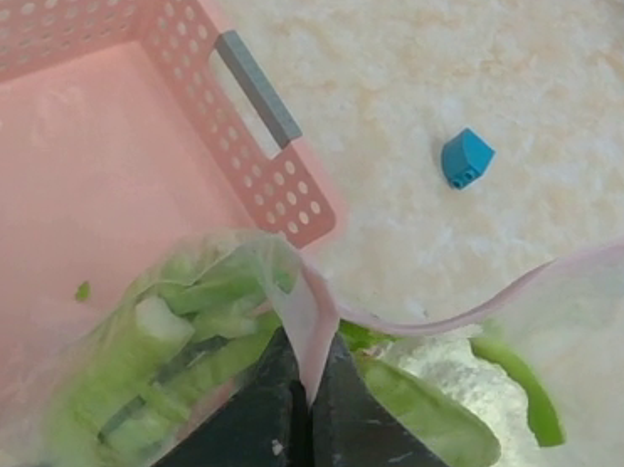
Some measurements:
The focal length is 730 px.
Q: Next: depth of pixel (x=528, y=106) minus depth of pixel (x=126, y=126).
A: approx. 18.9 centimetres
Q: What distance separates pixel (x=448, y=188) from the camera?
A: approx. 60.1 centimetres
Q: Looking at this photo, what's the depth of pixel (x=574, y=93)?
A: approx. 72.0 centimetres
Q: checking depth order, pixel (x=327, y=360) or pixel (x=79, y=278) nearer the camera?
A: pixel (x=327, y=360)
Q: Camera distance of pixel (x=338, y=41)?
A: approx. 60.7 centimetres
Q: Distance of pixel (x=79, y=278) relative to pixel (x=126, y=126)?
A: approx. 11.3 centimetres
